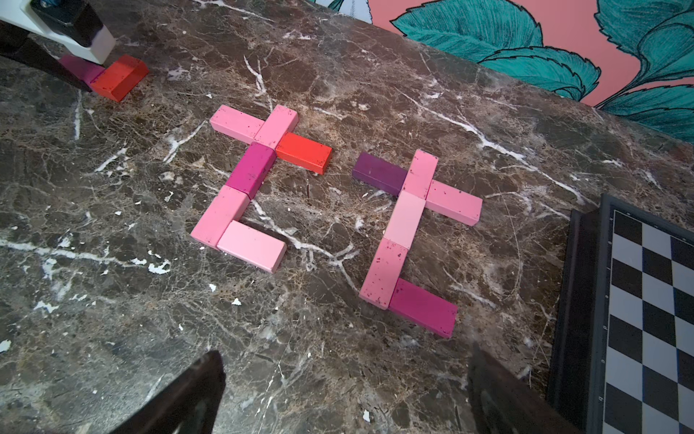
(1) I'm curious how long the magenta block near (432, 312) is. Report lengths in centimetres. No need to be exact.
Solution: My estimate is 6 centimetres.
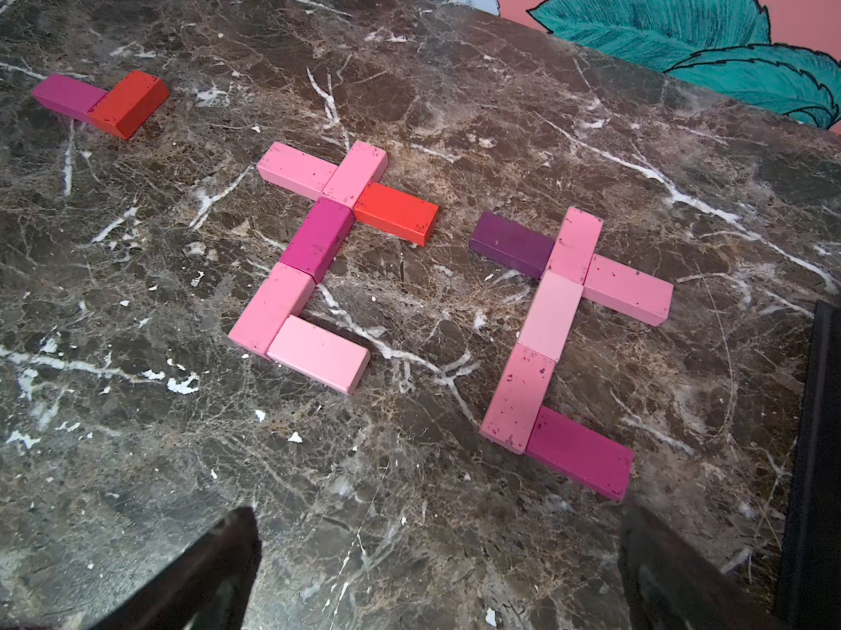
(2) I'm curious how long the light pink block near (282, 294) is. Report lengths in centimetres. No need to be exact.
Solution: My estimate is 6 centimetres.
